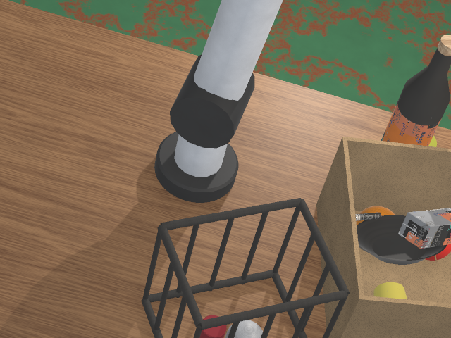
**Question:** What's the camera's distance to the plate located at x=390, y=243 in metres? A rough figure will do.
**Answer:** 1.8 meters.

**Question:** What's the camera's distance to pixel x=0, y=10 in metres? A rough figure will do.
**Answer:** 2.1 meters.

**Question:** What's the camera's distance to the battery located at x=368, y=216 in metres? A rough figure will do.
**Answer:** 1.8 meters.

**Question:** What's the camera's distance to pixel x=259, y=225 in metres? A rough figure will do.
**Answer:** 1.7 meters.

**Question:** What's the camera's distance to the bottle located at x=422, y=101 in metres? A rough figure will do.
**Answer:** 1.8 meters.

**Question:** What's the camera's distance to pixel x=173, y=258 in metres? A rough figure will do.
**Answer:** 1.5 meters.

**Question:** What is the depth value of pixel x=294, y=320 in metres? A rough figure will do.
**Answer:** 1.7 meters.

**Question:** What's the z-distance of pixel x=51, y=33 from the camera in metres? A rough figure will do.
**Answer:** 2.0 meters.

